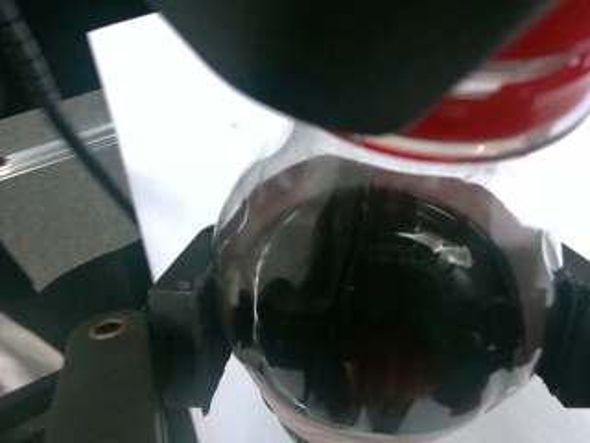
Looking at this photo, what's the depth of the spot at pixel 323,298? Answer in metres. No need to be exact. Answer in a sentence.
In camera coordinates, the spot at pixel 323,298 has a depth of 0.07 m.

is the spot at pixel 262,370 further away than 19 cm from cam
no

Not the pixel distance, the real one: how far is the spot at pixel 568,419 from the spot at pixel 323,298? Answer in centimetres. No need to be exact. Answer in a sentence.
A straight line from the spot at pixel 568,419 to the spot at pixel 323,298 would be 17 cm long.

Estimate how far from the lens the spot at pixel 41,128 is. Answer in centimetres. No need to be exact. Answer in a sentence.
The camera is separated from the spot at pixel 41,128 by 129 cm.

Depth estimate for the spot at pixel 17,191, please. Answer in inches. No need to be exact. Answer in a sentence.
The z-distance from the camera to the spot at pixel 17,191 is 45 in.

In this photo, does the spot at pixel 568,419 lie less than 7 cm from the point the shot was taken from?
no

